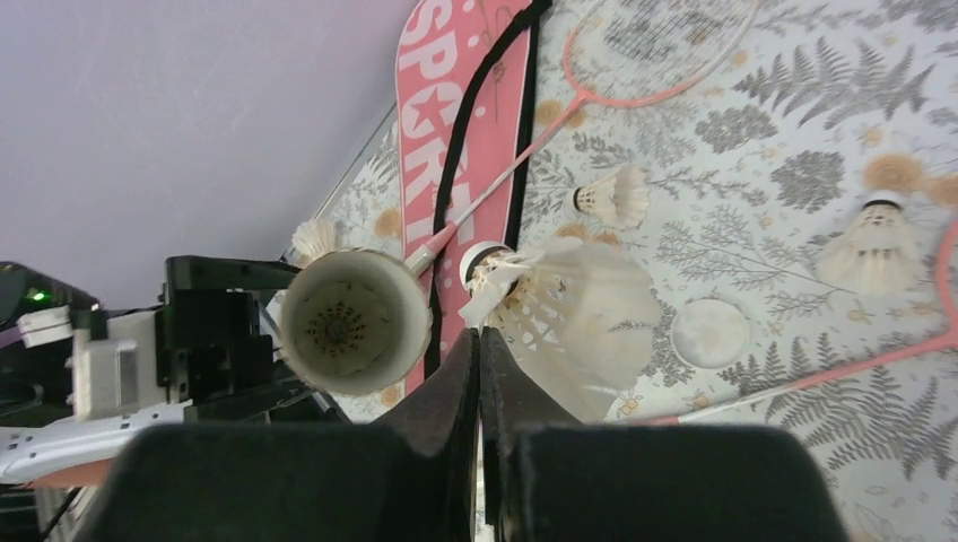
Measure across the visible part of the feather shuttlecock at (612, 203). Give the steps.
Physical size ~ 5.8 cm
Edges: (601, 178), (623, 228)
Apparent size = sqrt((623 - 601)**2 + (228 - 178)**2) = 55 px
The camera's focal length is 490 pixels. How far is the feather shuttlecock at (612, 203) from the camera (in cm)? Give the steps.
Depth = focal length * physical size / apparent size = 490 * 5.8 / 55 = 51.7 cm
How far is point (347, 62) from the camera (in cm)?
77.3
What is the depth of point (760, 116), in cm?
48.3
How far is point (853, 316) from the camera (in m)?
0.393
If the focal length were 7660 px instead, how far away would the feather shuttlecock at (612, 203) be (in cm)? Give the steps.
Depth = focal length * physical size / apparent size = 7660 * 5.8 / 55 = 807.8 cm
